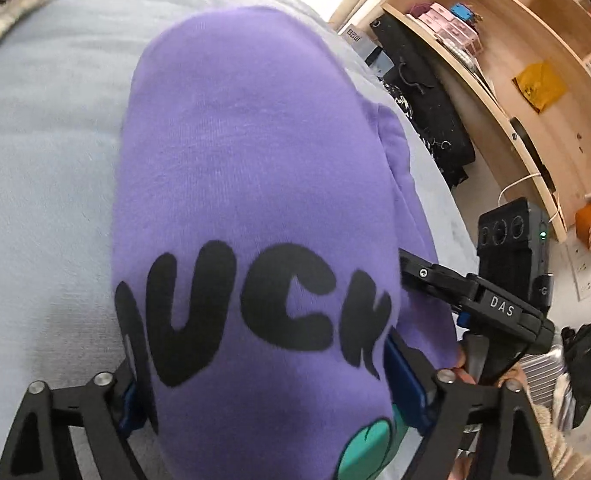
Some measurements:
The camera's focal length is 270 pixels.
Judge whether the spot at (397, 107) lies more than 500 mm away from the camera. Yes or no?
yes
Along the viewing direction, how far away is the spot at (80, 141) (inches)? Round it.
roughly 5 in
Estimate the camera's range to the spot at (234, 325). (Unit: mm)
roughly 61 mm
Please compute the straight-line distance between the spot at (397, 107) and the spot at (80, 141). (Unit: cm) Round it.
roughly 77 cm
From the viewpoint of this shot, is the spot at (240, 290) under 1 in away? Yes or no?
no
